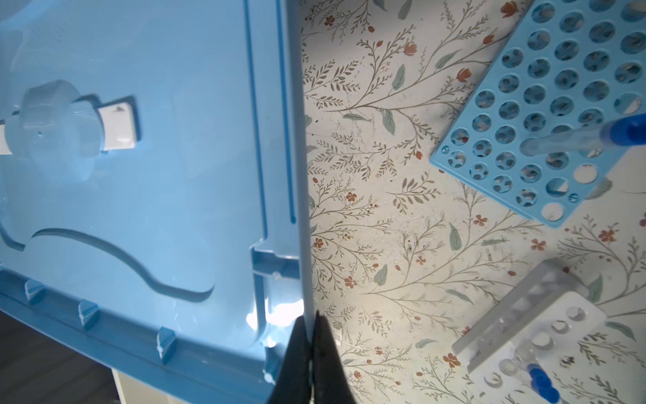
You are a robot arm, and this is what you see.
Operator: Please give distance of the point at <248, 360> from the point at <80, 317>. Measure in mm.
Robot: 116
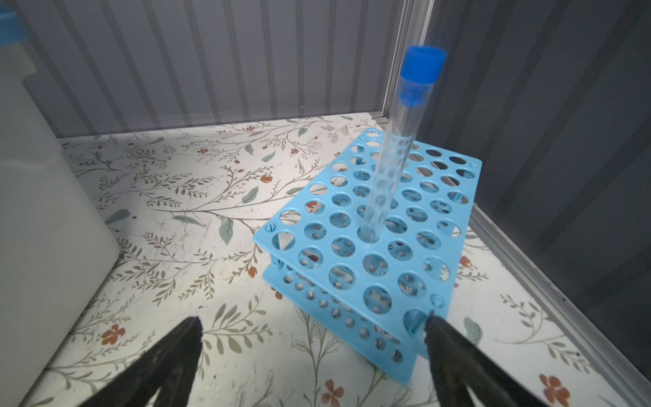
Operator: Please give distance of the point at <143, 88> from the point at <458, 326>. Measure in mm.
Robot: 542
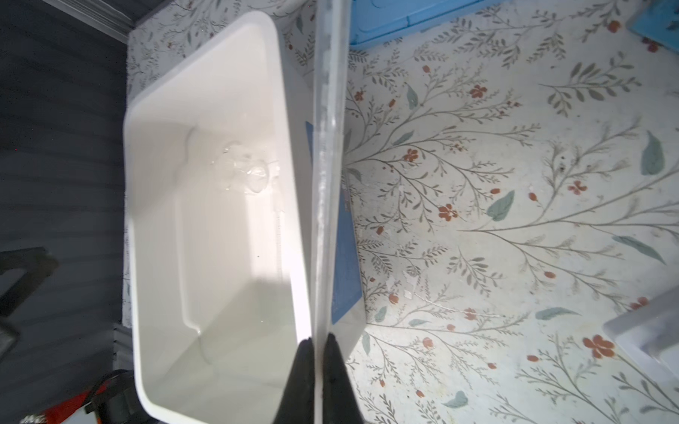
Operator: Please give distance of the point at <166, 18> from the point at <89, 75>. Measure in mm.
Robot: 243
